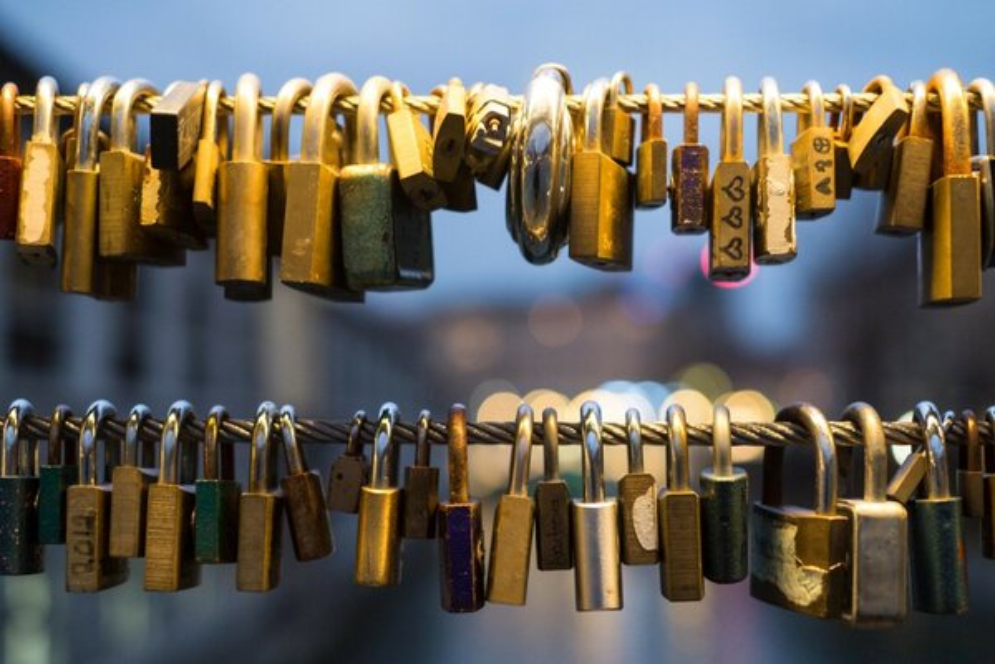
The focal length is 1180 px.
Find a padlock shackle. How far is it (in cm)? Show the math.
Location: (592, 454)
Edge pixels: (589, 402), (594, 502)
Apparent span = sqrt((594 - 589)**2 + (502 - 402)**2) = 100 px
True span ~ 3.5 cm
Depth = focal length * true span / apparent span = 1180 * 3.5 / 100 = 41.3 cm
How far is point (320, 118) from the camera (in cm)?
41.8
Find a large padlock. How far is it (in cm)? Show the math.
Location: (801, 532)
Edge pixels: (801, 404), (801, 611)
Apparent span = 611 - 404 = 207 px
True span ~ 7.2 cm
Depth = focal length * true span / apparent span = 1180 * 7.2 / 207 = 41.0 cm
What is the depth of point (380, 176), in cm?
41.2
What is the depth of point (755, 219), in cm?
41.9
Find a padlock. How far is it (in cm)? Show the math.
Location: (952, 208)
Edge pixels: (951, 304), (954, 73)
Apparent span = sqrt((954 - 951)**2 + (304 - 73)**2) = 231 px
True span ~ 8.1 cm
Depth = focal length * true span / apparent span = 1180 * 8.1 / 231 = 41.4 cm
